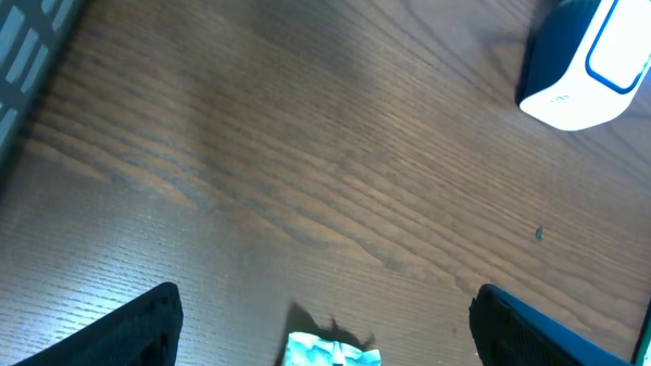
Measured from the camera, the table at pixel 301,167 is 28.5 centimeters away.
The grey basket at pixel 17,48 and the surface at 425,257 are 31.2 centimeters apart.
distance from the pale green packet at pixel 333,356 to the table at pixel 301,167 is roughly 14.8 centimeters
Relative to the camera, the grey basket at pixel 17,48 sits at a depth of 15.2 centimeters.
Seen from the camera, the pale green packet at pixel 333,356 lies at a depth of 27.0 centimeters.
From the surface at 234,4 to the surface at 491,173 it is 28.5 centimeters.
Measured from the camera, the surface at 186,333 is 25.0 centimeters away.
